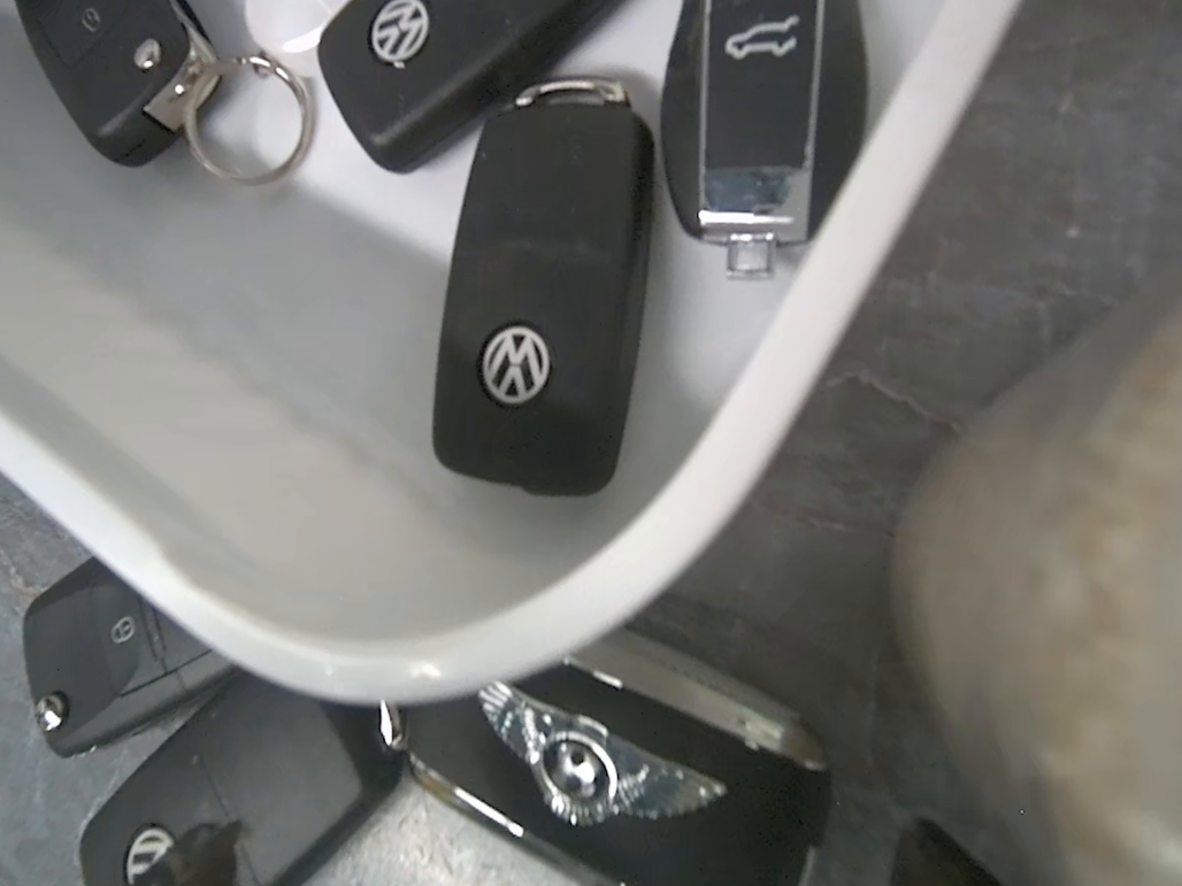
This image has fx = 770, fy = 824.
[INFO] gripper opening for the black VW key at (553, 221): 3 centimetres
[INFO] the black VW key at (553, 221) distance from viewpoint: 13 centimetres
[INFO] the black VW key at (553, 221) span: 7 centimetres
